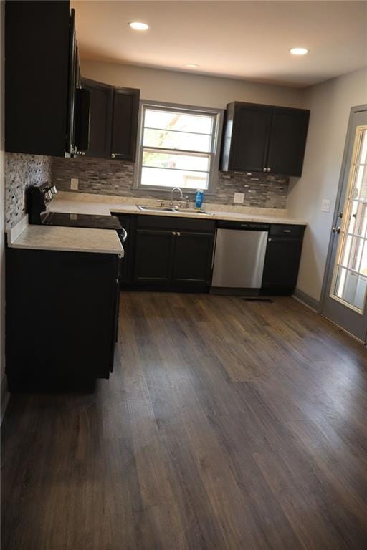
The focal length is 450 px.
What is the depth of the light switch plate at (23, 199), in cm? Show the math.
Opposite edges: (23, 187), (23, 210)
True size ~ 14.5 cm
Size in pixels = 210 - 187 = 23 px
Distance from the camera = focal length * true size / size in pixels = 450 * 14.5 / 23 = 283.7 cm
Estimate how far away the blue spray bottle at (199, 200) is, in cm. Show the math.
Opposite edges: (200, 189), (198, 208)
True size ~ 21.7 cm
Size in pixels = sqrt((200 - 198)**2 + (208 - 189)**2) = 19 px
Distance from the camera = focal length * true size / size in pixels = 450 * 21.7 / 19 = 513.9 cm
